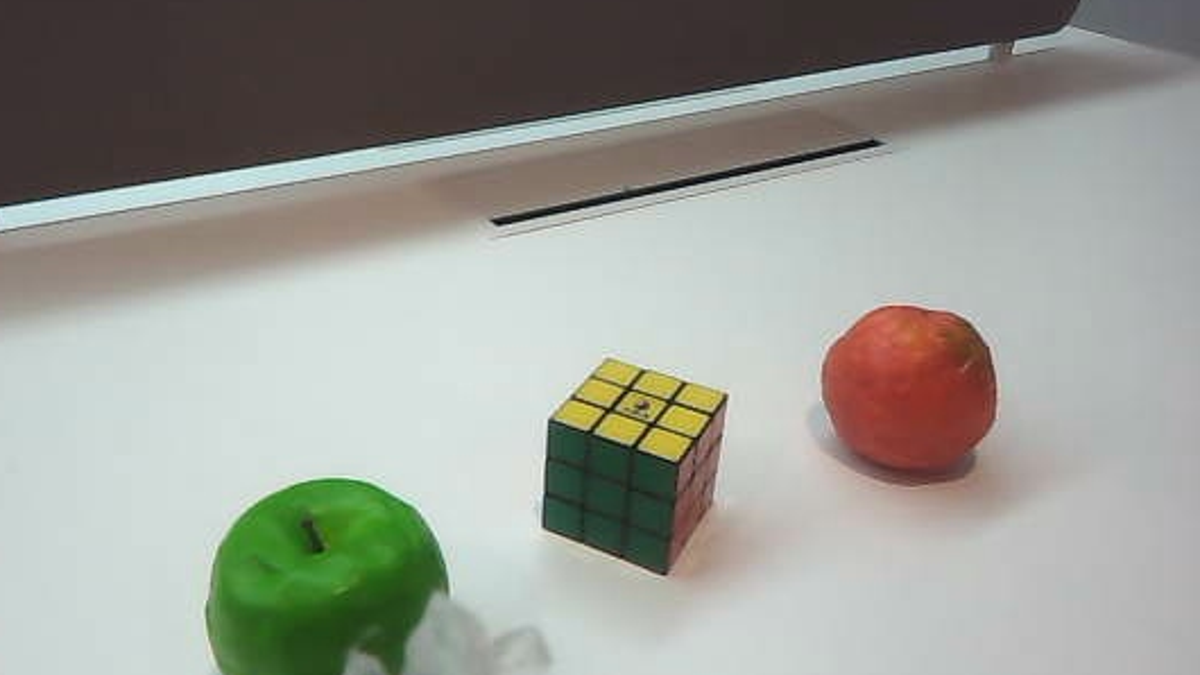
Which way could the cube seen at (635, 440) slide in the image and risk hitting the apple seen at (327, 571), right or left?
Left
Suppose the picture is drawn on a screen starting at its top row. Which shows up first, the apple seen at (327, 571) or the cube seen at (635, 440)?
The cube
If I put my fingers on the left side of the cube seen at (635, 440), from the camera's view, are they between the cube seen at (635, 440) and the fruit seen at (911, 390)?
No
